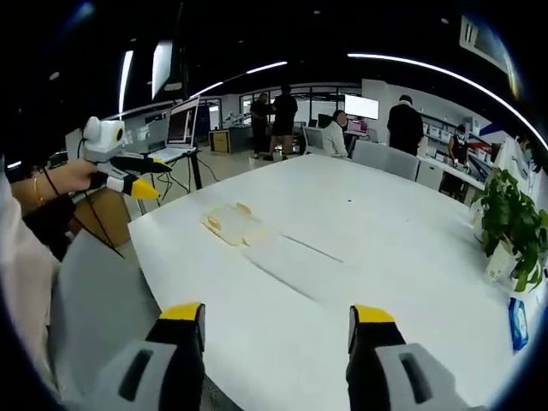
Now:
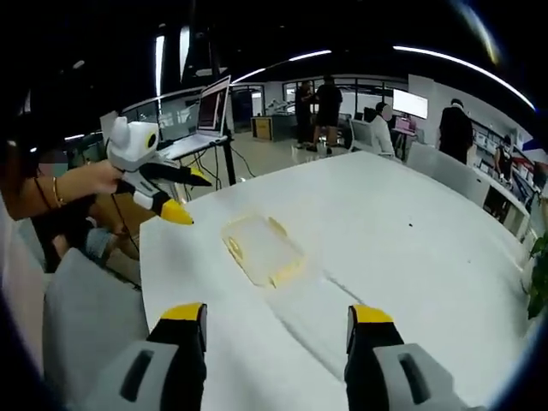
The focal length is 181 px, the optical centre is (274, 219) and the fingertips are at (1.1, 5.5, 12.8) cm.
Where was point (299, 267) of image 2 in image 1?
[264, 231]
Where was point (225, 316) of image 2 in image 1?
[210, 268]
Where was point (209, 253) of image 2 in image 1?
[190, 232]
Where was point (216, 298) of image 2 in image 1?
[201, 258]
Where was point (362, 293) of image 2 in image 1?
[319, 245]
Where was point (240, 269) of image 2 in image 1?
[218, 238]
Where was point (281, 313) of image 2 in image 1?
[255, 261]
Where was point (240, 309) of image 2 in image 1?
[222, 262]
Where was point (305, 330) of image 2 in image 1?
[276, 269]
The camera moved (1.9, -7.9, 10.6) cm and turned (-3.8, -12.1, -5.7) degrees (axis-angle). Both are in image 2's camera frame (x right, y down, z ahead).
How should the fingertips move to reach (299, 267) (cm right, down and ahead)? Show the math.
Same point in image 1: (264, 231)
Lens distortion: small
Without the rotation = (264, 231) rotated by (3.8, 12.1, 5.7) degrees = (302, 220)
Parallax in y = 220 - 267 = -47 px
Pixels from centre = 220 - 219 = 1 px
Depth = (focal length * move down - pixels from centre * move ahead) / parallax = (181 * (-7.9) - 1 * 10.6) / (-47) = (-1429.9 - 10.6) / (-47) = -1440.5 / (-47) = 30.6 cm
Right of the camera ≈ 4.4 cm
Down from the camera ≈ 8.4 cm
Offset = (right, down, depth) - fingertips = (4.4, 8.4, 30.6) - (1.1, 5.5, 12.8) = (3.3, 2.9, 17.8) cm
Is that point where the fingertips would close? no
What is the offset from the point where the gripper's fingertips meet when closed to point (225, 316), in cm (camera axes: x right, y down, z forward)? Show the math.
Same point in image 1: (210, 268)
Lens distortion: too large to triangulate
Estimated depth ≈ 22.9 cm
Right of the camera ≈ -7.2 cm
Down from the camera ≈ 14.1 cm
Offset = (right, down, depth) - fingertips = (-7.2, 14.1, 22.9) - (1.1, 5.5, 12.8) = (-8.3, 8.6, 10.1) cm
Is that point where the fingertips would close? no
